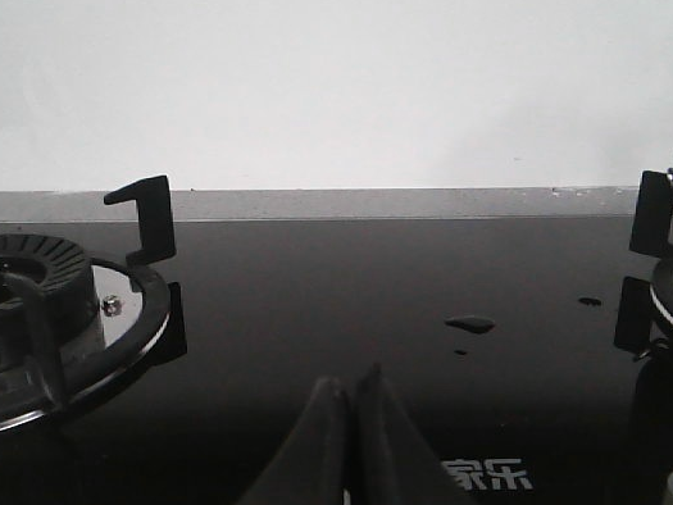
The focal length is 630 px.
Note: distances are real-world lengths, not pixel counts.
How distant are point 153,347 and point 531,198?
356 mm

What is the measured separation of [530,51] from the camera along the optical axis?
52.1 cm

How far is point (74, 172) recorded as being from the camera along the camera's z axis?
1.808 feet

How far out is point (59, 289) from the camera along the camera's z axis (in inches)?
11.46

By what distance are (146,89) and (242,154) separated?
0.093 m

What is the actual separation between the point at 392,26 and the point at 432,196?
0.474 ft

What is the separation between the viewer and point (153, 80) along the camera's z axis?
0.521 meters

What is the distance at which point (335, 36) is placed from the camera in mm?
511

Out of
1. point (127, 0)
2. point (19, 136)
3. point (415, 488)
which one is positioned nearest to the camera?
point (415, 488)

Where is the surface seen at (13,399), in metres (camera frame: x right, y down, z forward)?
(-0.131, 0.059, 0.261)

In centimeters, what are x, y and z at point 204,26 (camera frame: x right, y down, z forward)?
(-10.5, -18.1, 50.5)

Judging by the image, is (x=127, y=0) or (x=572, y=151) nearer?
(x=127, y=0)

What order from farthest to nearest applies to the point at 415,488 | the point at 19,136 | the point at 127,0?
1. the point at 19,136
2. the point at 127,0
3. the point at 415,488

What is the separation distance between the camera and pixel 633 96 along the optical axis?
1.764 feet

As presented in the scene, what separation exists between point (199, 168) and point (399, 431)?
0.491 metres

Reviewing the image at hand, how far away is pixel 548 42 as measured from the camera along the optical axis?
519 mm

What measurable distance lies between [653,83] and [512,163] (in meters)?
0.133

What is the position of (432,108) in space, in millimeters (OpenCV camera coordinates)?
(83, -124, 536)

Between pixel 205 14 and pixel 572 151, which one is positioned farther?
pixel 572 151

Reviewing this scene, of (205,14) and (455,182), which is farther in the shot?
(455,182)

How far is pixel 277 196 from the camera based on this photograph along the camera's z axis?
54.2 cm

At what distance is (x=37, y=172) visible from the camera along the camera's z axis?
551mm

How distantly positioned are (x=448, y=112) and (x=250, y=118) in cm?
16.9
